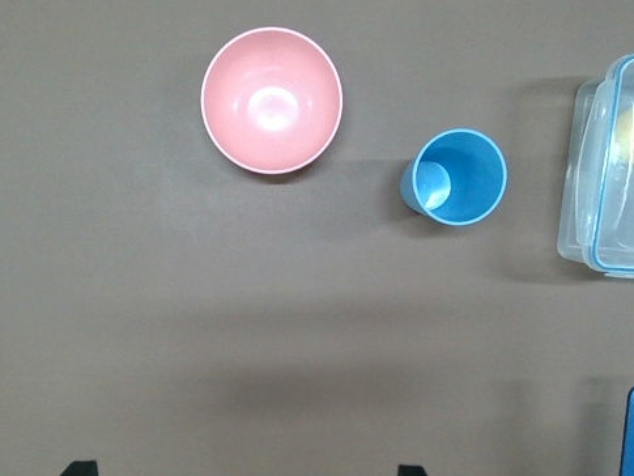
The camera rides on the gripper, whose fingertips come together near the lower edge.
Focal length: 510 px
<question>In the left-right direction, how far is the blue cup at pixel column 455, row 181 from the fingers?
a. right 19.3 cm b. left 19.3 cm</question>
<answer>a</answer>
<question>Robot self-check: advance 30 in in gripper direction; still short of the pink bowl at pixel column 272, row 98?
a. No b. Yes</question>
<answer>a</answer>
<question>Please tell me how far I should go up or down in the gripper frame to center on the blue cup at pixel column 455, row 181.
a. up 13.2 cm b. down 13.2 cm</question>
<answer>a</answer>
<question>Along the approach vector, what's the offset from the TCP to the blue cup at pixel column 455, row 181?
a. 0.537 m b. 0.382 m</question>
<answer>b</answer>
